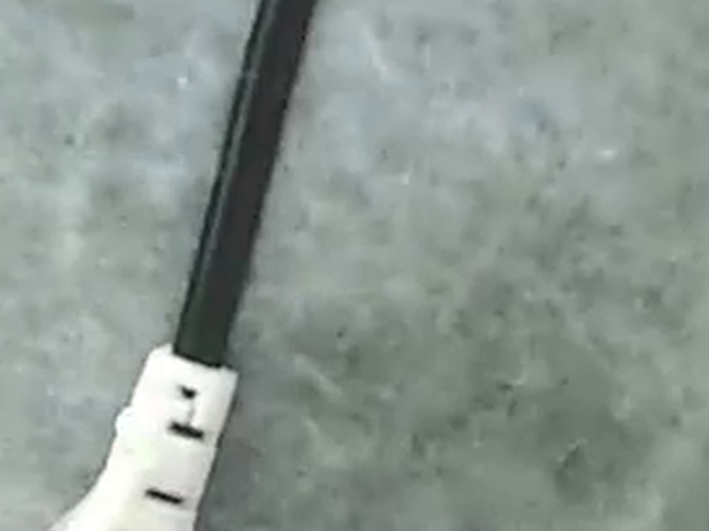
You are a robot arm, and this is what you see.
What's the z-distance of the white two-prong plug at pixel (x=155, y=464) from the camera? approx. 12.2 cm
How far from the camera would you say the point at (x=311, y=285) is? approx. 12.3 cm
Estimate the true distance between the white two-prong plug at pixel (x=155, y=464) and the point at (x=277, y=68). approx. 4.2 cm
Where along the depth axis is the point at (x=173, y=79), counting from the camera? approx. 11.8 cm
How much distance separates the camera from the point at (x=277, y=68)? approx. 11.8 cm
what is distance of the point at (x=217, y=482) to the camera approx. 12.6 cm
